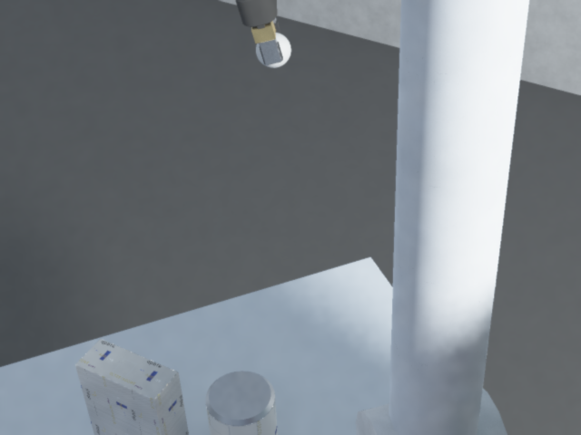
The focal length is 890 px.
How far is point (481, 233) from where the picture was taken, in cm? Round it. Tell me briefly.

From the lens, point (481, 233) is about 60 cm away.

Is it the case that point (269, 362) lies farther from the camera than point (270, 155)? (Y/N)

N

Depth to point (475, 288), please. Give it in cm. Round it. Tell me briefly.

The camera is separated from point (475, 288) by 63 cm.

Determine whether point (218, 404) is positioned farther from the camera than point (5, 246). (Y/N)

N

